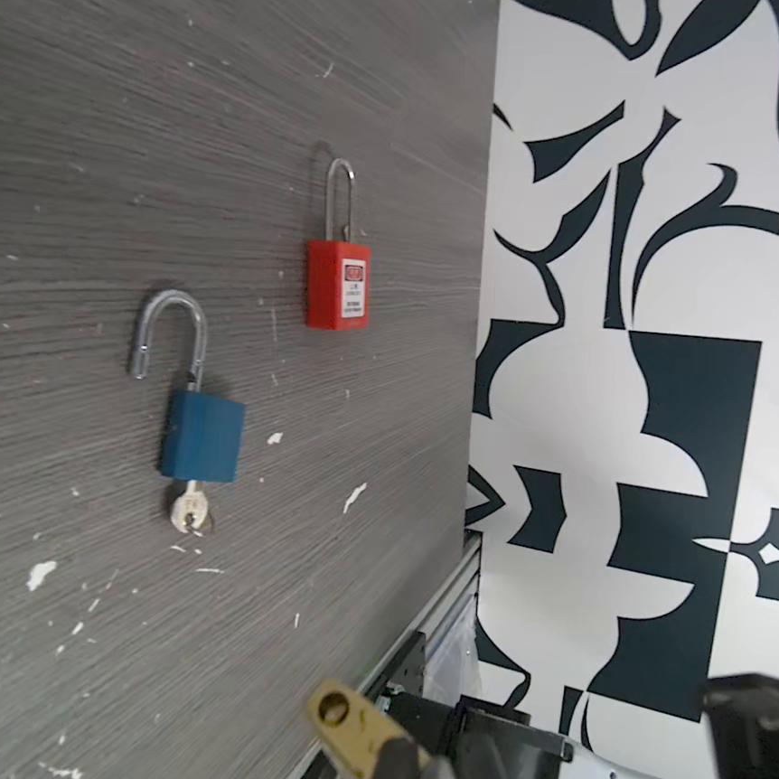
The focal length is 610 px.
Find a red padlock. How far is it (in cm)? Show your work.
Location: (339, 263)
Endpoints: (338, 329), (340, 158)
Size in the image = √((340 - 338)² + (329 - 158)²) = 171 px
Real size ≈ 10.0 cm
Distance from the camera = focal length · real size / size in the image = 610 · 10.0 / 171 = 35.7 cm
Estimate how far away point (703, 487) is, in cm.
67.8
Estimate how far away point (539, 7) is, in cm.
65.1
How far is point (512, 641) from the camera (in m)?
0.79
